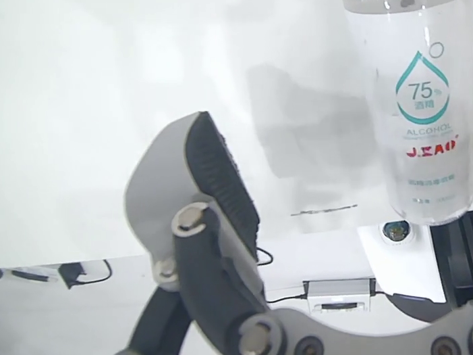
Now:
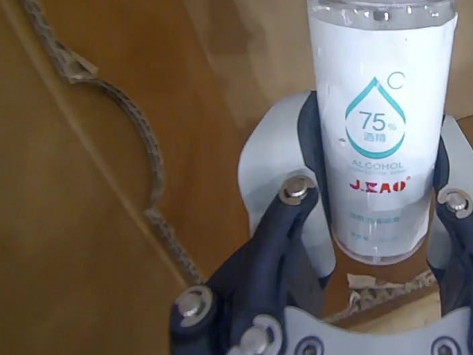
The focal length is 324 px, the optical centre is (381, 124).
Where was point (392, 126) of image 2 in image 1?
moved
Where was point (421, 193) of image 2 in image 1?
moved
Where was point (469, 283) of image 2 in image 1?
on the gripper
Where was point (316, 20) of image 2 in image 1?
moved
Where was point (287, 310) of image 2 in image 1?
on the gripper
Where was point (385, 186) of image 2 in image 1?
moved
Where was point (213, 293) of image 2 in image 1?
on the gripper
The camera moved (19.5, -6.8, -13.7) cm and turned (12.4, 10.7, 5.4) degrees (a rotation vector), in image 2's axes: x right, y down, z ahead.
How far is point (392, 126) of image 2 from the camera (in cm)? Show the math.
In image 1: it moved, so can't triangulate
Estimated depth ≈ 9.4 cm
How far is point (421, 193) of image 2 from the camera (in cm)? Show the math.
In image 1: it moved, so can't triangulate
Estimated depth ≈ 11.3 cm
